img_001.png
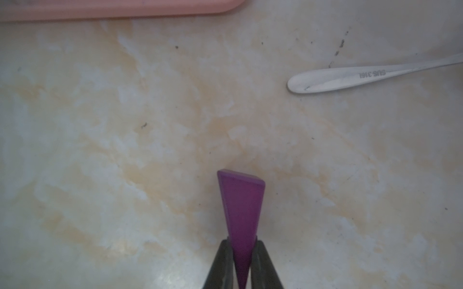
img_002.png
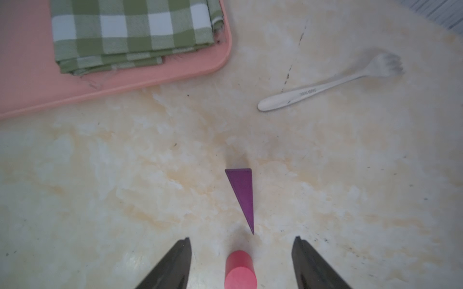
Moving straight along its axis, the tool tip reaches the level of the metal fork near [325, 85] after 0.142 metres.
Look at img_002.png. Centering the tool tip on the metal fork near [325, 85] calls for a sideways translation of 0.105 metres to the right.
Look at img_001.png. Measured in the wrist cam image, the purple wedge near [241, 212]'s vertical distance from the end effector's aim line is 0.021 metres up.
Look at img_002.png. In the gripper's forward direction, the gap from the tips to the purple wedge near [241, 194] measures 0.057 metres.
